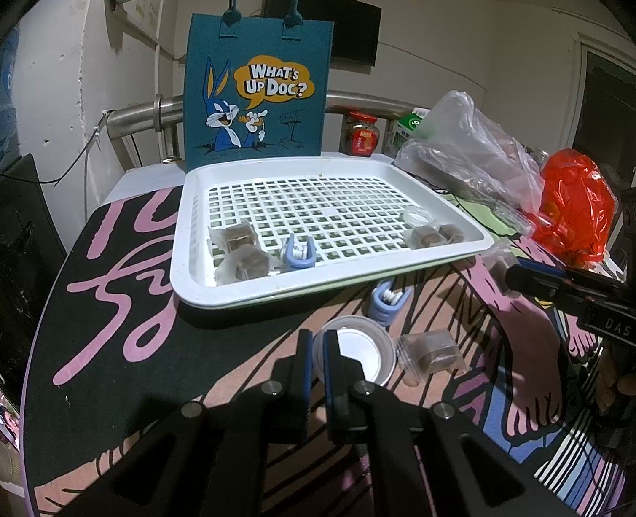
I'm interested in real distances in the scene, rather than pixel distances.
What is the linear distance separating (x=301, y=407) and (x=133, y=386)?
12.5 cm

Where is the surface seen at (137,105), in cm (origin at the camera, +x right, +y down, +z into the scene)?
(-36.1, -31.3, 35.8)

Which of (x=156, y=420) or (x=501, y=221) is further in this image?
(x=501, y=221)

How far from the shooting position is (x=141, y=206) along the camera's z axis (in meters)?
0.29

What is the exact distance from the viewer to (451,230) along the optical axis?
26.0 centimetres

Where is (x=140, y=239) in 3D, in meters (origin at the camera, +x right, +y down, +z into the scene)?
(-0.194, -0.023, 0.236)

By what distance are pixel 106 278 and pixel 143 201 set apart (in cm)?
15.3

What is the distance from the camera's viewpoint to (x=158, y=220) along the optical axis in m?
0.27

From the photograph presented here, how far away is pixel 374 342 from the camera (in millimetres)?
129

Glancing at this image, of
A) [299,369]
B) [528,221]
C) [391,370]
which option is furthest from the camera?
[528,221]

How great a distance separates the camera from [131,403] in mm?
108

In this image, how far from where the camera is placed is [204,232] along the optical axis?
9.22 inches

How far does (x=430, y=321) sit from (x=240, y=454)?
0.598 feet

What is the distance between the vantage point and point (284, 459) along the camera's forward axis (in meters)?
0.10

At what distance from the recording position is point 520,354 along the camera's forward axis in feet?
0.54

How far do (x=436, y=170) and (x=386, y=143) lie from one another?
23.4 centimetres

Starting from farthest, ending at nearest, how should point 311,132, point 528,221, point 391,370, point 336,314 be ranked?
point 311,132 → point 528,221 → point 336,314 → point 391,370

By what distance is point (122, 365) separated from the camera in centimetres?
12.7

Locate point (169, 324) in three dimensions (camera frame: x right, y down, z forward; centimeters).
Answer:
(-10.8, 4.7, 16.2)

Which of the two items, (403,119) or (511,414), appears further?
(403,119)

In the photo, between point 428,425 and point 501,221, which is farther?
point 501,221

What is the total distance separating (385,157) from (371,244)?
445 mm

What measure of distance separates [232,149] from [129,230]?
0.25 metres
